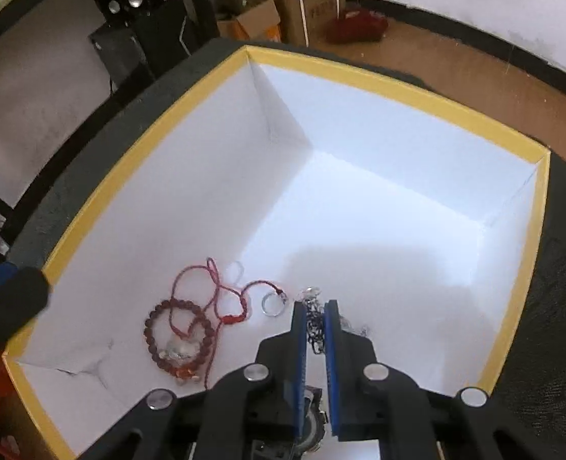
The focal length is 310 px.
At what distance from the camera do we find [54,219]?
33.0 centimetres

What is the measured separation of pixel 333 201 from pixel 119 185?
0.173 meters

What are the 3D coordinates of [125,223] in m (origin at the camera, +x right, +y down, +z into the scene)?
(-0.117, -0.005, 0.211)

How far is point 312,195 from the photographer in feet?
0.890

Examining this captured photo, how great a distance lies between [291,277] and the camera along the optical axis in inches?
9.52

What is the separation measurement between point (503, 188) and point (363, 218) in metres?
0.117

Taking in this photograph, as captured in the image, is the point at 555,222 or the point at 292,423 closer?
the point at 292,423

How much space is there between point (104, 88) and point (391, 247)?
130.7 cm

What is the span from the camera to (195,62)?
426 millimetres

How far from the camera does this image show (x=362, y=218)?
0.253 m

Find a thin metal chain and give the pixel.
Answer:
(315, 333)

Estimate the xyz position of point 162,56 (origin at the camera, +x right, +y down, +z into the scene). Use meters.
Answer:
(-0.399, -0.550, 0.829)

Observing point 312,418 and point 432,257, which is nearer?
point 312,418

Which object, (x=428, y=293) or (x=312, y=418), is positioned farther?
(x=428, y=293)

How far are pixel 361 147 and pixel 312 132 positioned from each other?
50 millimetres

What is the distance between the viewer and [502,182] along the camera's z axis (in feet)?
0.567

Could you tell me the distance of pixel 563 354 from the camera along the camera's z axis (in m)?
0.163

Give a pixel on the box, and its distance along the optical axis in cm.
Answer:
[536,228], 11.9 cm

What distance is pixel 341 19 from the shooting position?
1110 millimetres
